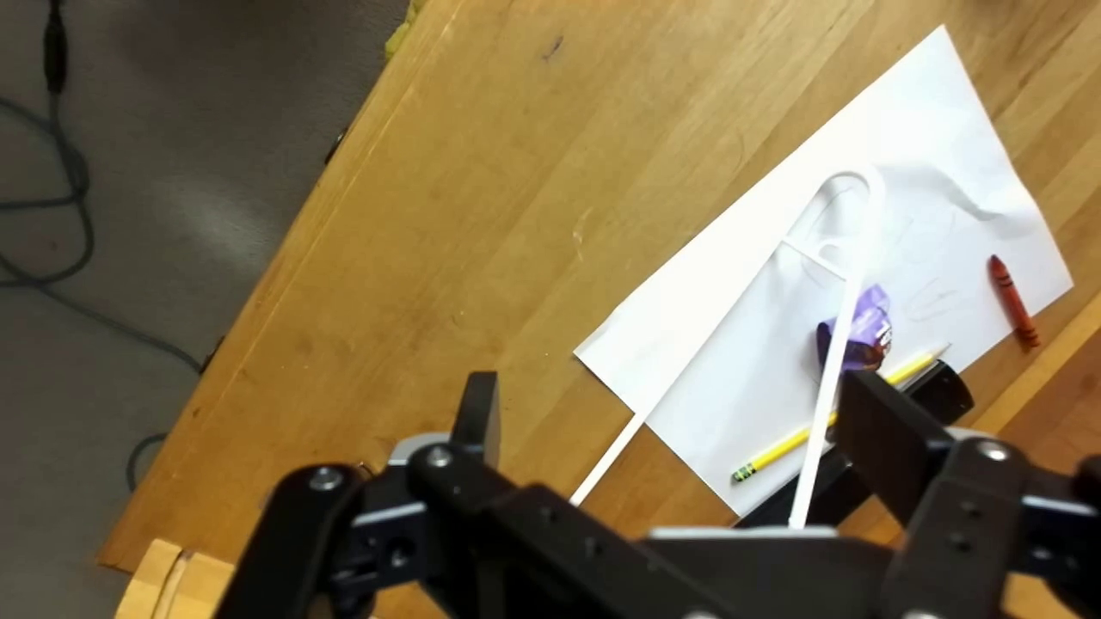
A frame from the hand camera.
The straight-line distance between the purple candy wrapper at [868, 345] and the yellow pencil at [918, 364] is 8.0 cm.
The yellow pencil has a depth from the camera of 42.6 cm.
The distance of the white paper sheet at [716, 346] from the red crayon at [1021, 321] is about 21.2 cm.
